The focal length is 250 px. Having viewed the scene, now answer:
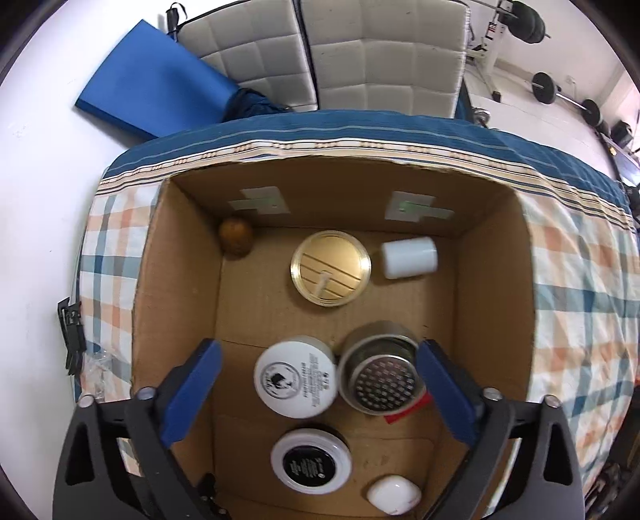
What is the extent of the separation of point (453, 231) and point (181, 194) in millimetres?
246

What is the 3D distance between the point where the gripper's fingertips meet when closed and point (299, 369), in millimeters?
72

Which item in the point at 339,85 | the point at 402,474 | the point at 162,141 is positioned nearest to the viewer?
the point at 402,474

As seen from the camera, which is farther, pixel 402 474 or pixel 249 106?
pixel 249 106

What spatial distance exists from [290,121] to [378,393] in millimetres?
321

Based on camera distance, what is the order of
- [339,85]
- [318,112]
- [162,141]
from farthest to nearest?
1. [339,85]
2. [162,141]
3. [318,112]

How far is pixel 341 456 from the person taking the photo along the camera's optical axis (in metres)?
0.173

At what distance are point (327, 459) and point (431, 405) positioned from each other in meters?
0.112

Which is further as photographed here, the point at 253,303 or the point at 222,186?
the point at 253,303

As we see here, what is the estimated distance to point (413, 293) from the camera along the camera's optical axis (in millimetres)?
221

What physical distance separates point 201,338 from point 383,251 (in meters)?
0.190

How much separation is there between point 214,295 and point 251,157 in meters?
0.171

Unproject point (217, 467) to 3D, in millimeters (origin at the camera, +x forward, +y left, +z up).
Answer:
(208, 120, -234)

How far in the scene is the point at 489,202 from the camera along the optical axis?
14.7 centimetres

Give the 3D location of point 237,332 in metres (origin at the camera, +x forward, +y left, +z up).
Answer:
(0.238, 0.081, -0.062)

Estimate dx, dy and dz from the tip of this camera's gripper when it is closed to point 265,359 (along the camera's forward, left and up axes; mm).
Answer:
(61, 44, -35)

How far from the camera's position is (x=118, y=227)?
0.979ft

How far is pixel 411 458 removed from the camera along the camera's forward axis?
188mm

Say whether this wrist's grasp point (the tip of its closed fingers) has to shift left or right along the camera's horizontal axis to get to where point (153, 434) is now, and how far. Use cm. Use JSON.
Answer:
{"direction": "left", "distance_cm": 5.2}

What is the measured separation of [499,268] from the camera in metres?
0.144

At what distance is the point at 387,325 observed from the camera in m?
0.192

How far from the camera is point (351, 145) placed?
0.258 meters

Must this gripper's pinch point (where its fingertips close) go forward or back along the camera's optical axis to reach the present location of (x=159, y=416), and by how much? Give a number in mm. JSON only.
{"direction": "back", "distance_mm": 68}

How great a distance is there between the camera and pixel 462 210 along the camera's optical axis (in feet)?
0.554

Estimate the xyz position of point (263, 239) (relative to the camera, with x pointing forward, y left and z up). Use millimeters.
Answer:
(251, 56, 34)

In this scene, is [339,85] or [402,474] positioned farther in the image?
[339,85]

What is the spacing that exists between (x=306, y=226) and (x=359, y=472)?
10.47 inches
